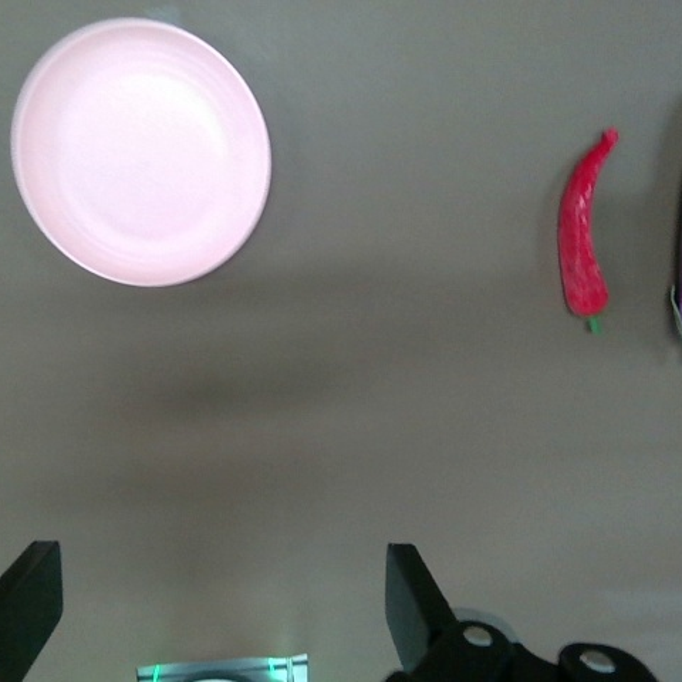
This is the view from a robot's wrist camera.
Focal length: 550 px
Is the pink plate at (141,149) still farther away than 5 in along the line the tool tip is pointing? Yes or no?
Yes
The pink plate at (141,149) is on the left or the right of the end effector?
Left
